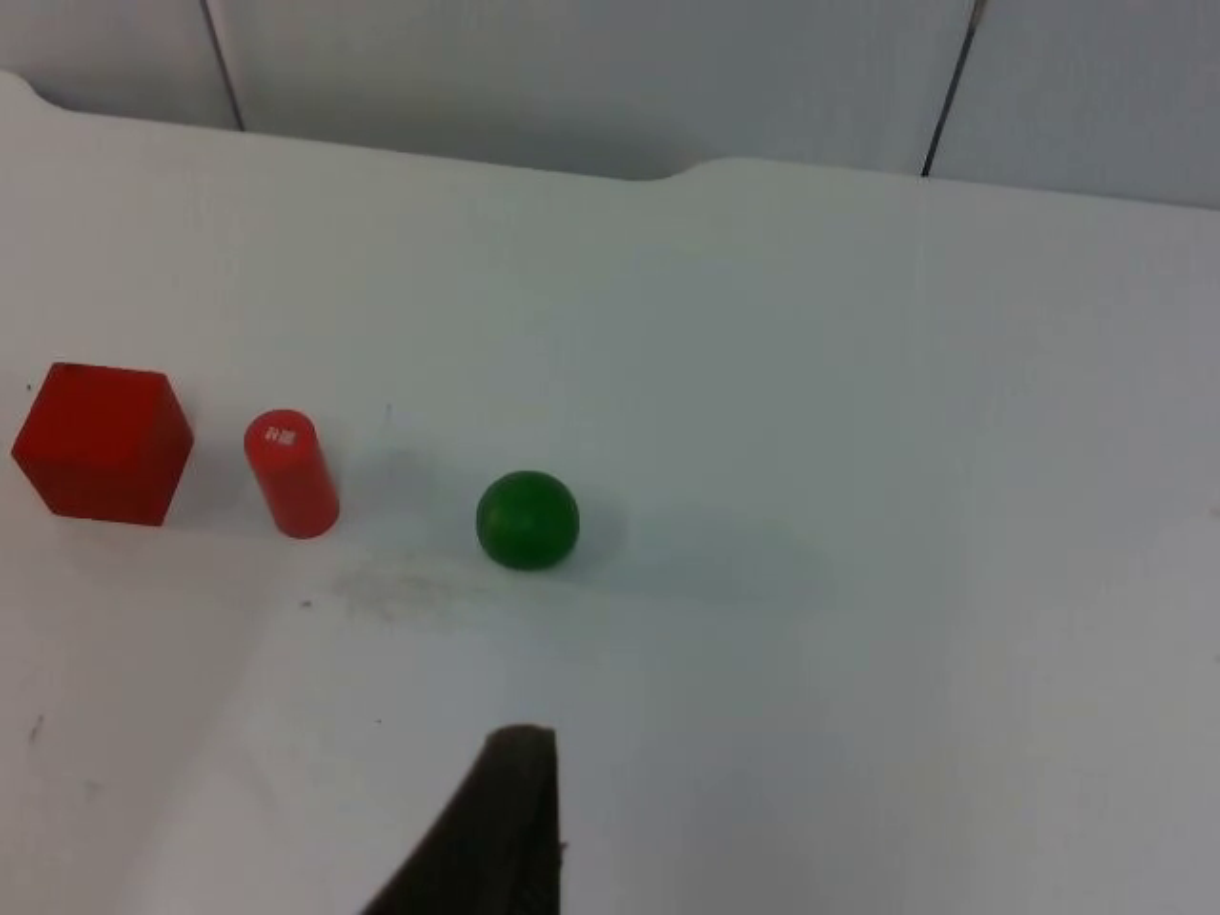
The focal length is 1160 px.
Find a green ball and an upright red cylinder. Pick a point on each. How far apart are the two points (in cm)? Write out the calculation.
Green ball: pixel (525, 519), depth ≈ 48.7 cm
Upright red cylinder: pixel (288, 475), depth ≈ 47.7 cm
Offset across the image ≈ 9.8 cm
Depth offset = 48.7 - 47.7 = 1.0 cm
Distance = √(offset across the image² + depth offset²) = √(9.8² + 1.0²) = 9.9 cm
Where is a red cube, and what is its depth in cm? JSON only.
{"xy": [103, 443], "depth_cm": 48.4}
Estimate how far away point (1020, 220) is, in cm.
64.4
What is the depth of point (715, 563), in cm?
51.8
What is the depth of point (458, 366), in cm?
57.6
